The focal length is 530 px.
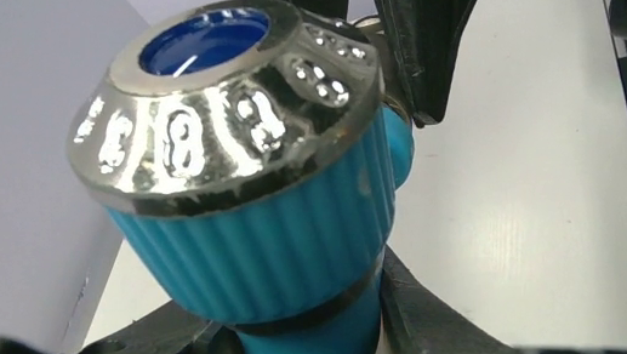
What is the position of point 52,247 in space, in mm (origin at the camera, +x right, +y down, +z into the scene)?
(-362, 99, 744)

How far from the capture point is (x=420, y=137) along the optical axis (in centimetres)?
64.1

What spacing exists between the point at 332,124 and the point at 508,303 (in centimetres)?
47.3

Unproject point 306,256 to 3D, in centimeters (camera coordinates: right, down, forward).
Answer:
(-0.1, 1.0, 6.5)

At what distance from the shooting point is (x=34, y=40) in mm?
767

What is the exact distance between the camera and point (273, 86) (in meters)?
0.059

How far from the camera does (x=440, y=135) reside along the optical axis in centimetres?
62.8

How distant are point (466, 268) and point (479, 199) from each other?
8.1 cm

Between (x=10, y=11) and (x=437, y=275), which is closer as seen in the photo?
(x=437, y=275)

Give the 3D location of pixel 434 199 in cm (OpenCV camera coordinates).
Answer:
(13.6, 2.5, 58.2)

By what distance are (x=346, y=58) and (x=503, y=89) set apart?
0.610 m

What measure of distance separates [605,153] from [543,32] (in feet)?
0.655

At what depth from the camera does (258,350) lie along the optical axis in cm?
8.2

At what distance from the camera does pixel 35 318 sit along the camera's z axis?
2.316 ft

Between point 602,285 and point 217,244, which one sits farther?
point 602,285

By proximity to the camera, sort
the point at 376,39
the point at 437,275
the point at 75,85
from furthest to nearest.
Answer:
the point at 75,85
the point at 437,275
the point at 376,39

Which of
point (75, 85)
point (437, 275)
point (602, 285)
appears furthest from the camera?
point (75, 85)

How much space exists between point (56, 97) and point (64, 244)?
0.702ft

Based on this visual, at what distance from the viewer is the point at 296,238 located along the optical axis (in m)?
0.063

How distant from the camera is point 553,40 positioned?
62.7cm

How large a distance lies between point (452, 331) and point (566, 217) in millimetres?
474

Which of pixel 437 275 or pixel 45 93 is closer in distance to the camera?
pixel 437 275

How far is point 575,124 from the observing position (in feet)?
1.802
